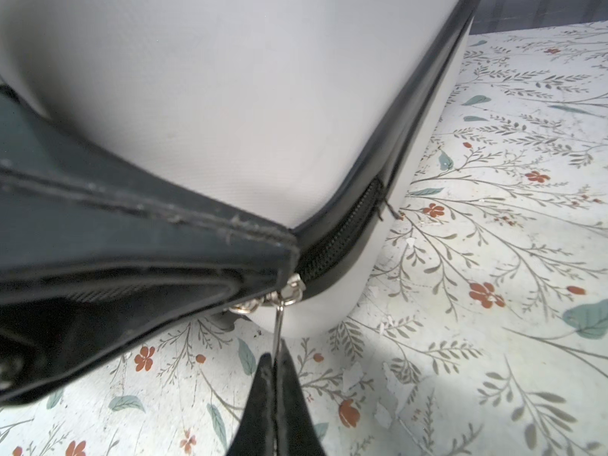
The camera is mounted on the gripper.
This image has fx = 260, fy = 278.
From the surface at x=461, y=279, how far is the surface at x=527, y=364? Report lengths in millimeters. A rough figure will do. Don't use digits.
Fifty-four millimetres
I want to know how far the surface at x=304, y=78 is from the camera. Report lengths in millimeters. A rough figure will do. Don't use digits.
Seventy-two millimetres
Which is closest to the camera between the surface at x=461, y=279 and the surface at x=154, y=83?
The surface at x=154, y=83
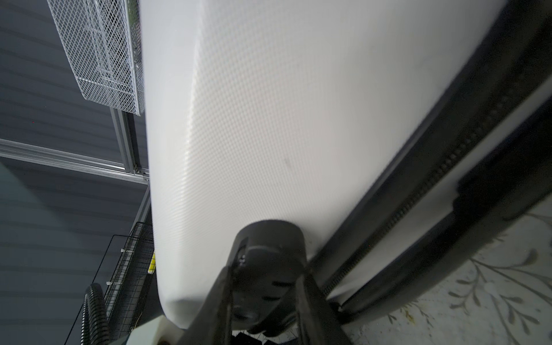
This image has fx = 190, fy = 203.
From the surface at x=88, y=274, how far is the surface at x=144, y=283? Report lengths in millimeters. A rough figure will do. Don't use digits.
Two hundred thirty-one millimetres
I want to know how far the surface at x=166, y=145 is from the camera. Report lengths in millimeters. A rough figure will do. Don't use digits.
Sixty-three millimetres
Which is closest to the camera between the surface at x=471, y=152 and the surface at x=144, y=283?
The surface at x=471, y=152
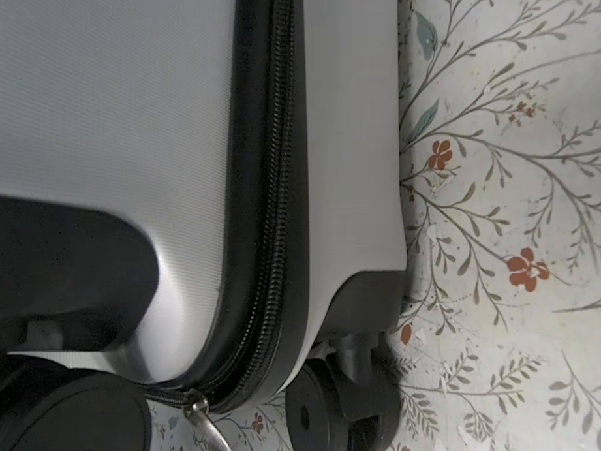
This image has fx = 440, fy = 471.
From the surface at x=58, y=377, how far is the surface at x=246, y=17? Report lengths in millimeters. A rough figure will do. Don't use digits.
One hundred twenty-eight millimetres
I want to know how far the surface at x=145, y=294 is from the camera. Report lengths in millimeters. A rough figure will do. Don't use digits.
One hundred fifty-four millimetres
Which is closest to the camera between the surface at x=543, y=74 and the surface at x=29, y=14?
The surface at x=29, y=14
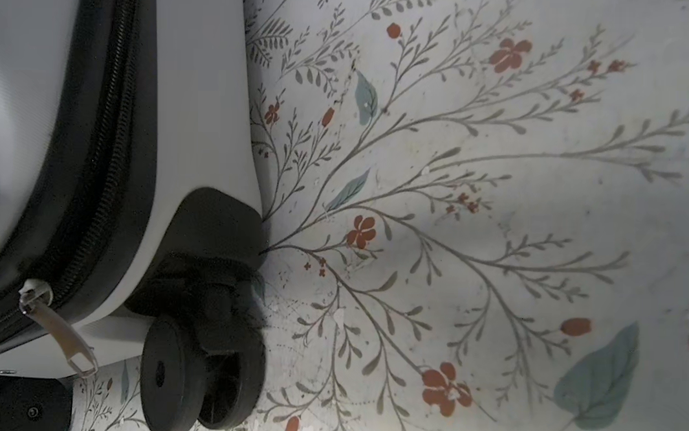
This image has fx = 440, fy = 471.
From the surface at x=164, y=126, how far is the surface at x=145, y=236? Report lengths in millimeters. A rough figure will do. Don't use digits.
Forty-six millimetres
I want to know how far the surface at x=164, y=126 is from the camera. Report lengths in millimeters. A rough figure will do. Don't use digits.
One hundred eighty-one millimetres
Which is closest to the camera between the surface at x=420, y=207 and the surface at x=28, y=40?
The surface at x=28, y=40
